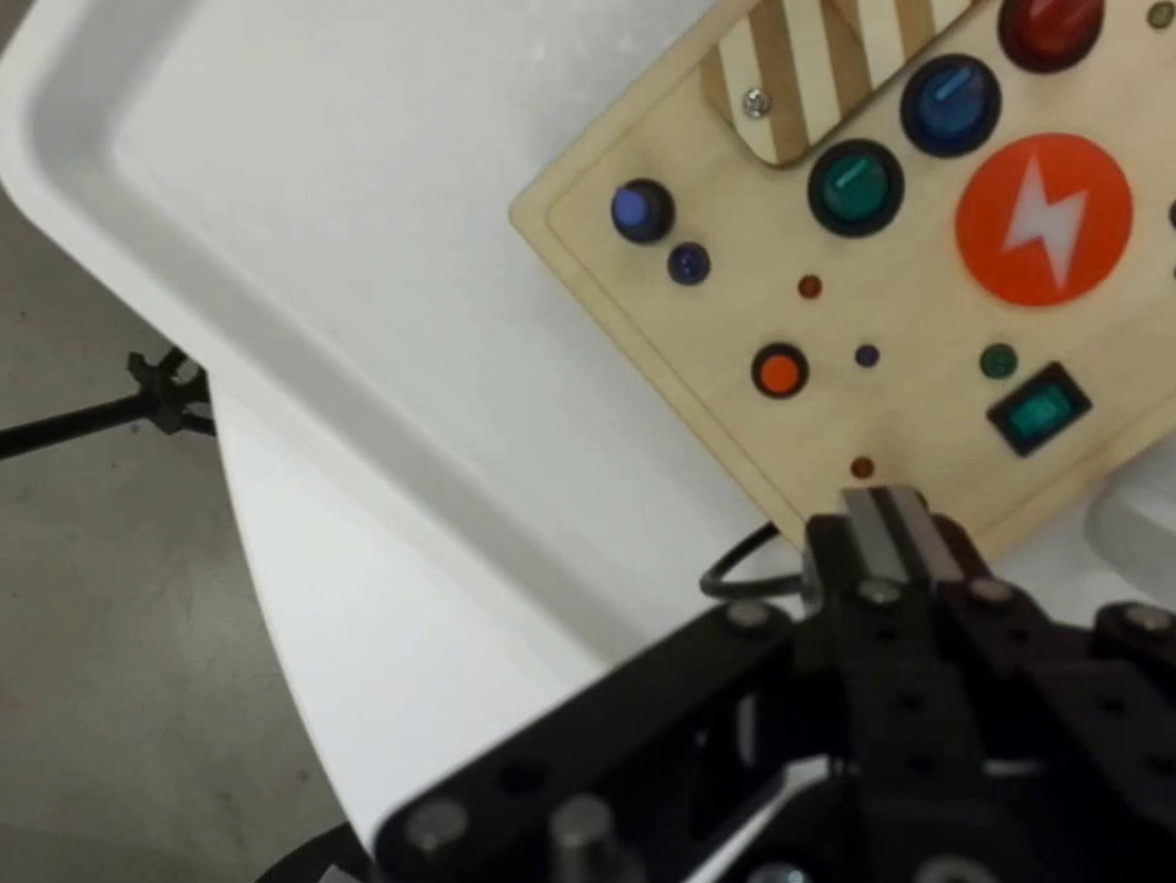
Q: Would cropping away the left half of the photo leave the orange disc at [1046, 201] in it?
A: Yes.
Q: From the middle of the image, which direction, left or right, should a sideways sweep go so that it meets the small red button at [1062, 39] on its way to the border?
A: Right.
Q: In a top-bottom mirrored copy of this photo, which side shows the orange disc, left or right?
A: Right.
